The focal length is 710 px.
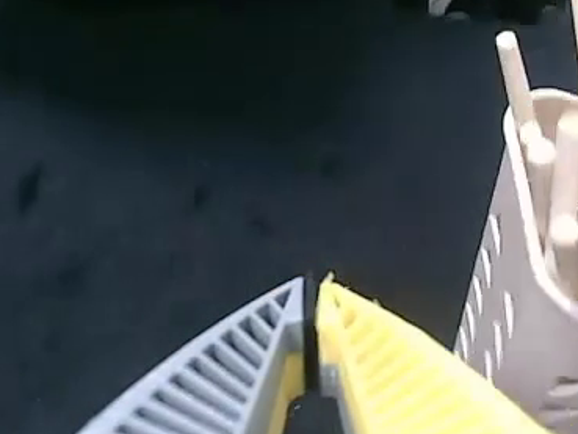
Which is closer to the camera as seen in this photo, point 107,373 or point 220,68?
point 107,373

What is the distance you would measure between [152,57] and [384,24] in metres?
0.152

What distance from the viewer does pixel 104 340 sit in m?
0.326

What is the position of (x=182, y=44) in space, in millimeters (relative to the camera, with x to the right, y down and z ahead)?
(-67, -109, 451)

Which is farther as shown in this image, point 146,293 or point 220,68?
point 220,68

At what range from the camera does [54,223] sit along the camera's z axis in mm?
366

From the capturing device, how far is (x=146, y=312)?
1.095ft

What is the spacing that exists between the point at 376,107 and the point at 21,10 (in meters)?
0.240

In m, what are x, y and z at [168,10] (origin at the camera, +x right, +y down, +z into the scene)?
(-0.080, -0.137, 0.472)

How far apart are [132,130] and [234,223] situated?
8.9 centimetres

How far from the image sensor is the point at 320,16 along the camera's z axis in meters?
0.469

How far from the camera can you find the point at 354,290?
337mm

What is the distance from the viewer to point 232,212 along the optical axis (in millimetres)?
368

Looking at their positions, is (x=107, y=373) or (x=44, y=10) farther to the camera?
(x=44, y=10)

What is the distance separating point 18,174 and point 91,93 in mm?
67

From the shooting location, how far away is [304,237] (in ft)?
1.173

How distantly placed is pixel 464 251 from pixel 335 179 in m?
0.079

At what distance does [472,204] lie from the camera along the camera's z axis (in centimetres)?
37.0

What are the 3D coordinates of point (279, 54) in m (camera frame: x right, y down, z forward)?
(-0.006, -0.103, 0.446)

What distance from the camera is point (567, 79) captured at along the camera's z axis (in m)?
0.431

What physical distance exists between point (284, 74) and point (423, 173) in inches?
4.39
